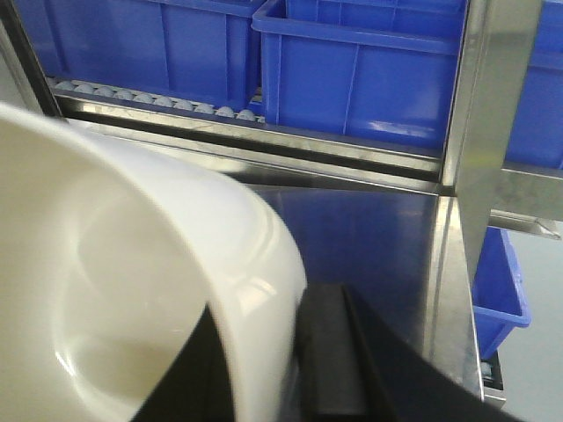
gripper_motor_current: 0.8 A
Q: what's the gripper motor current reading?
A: 0.8 A
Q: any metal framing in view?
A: Yes, there's shiny metal framing around the rack.
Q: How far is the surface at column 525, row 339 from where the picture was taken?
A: 1.256 meters.
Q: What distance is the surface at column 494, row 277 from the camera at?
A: 1.065 meters.
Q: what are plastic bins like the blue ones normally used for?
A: storing and moving items
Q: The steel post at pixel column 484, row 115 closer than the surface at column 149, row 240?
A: No.
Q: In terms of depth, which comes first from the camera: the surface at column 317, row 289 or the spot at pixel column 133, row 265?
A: The surface at column 317, row 289.
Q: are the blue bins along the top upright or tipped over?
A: upright
